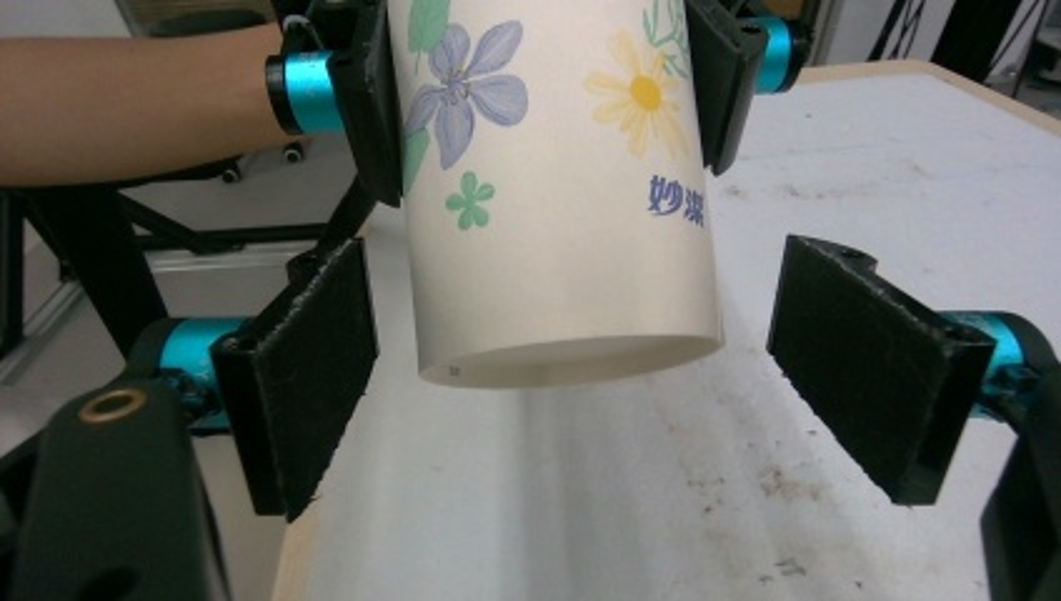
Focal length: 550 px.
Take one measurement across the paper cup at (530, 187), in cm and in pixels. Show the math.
Real size ≈ 5.4 cm
Endpoints: (407, 199), (703, 172)
Apparent size = √((703 − 407)² + (199 − 172)²) = 297 px
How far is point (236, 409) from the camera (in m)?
0.070
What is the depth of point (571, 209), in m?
0.086
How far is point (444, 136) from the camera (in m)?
0.093
